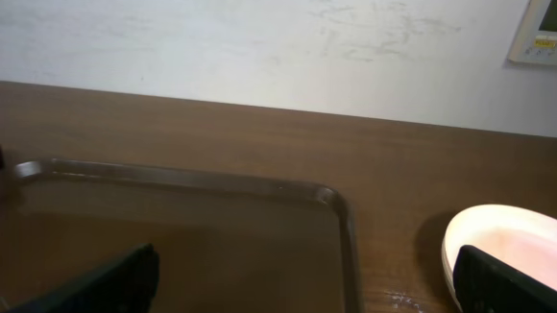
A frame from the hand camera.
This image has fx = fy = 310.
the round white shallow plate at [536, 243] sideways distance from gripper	right 0.25 metres
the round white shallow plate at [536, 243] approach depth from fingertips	0.19 metres
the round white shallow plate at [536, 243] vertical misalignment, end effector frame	down 0.16 metres
